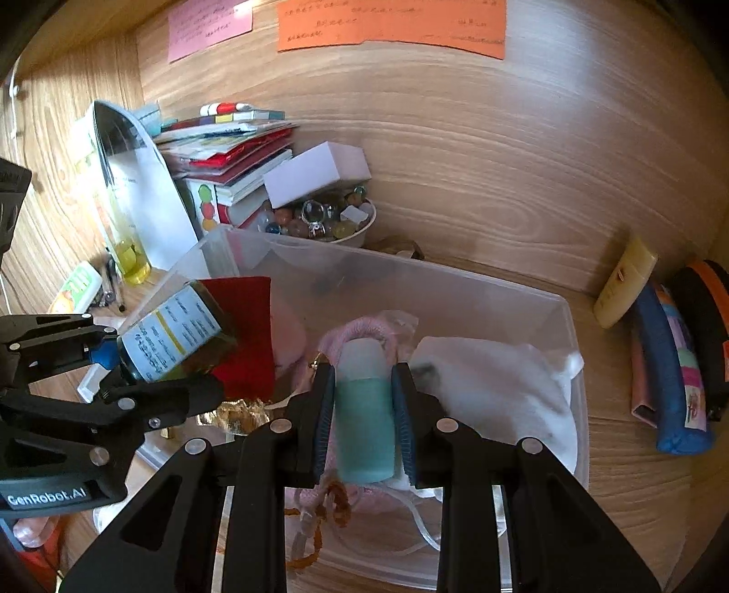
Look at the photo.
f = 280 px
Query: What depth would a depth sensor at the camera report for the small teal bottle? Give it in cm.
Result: 10.2
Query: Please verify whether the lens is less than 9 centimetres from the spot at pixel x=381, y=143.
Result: no
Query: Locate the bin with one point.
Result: x=566, y=321
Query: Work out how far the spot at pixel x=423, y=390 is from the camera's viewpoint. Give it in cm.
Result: 10.7
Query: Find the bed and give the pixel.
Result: no bed visible
